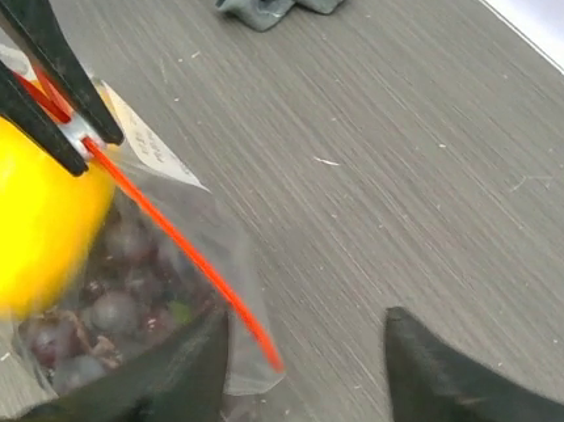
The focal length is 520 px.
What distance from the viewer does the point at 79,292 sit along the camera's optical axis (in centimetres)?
23.2

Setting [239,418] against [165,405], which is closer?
[165,405]

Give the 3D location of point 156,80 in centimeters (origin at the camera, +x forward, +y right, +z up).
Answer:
(53.3, -12.4, 12.9)

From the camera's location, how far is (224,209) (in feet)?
1.480

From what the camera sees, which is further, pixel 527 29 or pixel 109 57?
pixel 527 29

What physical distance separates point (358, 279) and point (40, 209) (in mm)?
275

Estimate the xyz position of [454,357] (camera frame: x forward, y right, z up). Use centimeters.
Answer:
(9.8, 3.4, -2.9)

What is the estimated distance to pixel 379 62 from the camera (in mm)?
578

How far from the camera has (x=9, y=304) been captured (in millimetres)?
223

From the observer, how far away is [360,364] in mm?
385

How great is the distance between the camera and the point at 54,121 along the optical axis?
0.170 metres

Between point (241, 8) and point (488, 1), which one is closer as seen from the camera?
point (241, 8)

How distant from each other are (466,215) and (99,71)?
38.5cm

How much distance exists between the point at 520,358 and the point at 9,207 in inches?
14.75

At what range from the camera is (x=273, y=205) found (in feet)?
1.511

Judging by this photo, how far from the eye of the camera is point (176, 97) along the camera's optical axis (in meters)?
0.522

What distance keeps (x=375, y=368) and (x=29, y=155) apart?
284mm

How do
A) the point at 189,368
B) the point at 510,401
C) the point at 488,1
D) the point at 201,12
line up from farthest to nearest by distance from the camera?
the point at 488,1, the point at 201,12, the point at 189,368, the point at 510,401

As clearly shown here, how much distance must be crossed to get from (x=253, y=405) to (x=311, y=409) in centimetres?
4.2

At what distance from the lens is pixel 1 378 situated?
0.361 m

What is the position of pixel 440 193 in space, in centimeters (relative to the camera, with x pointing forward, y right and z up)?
(48.5, 15.1, 1.7)

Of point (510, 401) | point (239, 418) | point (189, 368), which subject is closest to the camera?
point (510, 401)

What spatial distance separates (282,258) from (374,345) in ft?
0.340
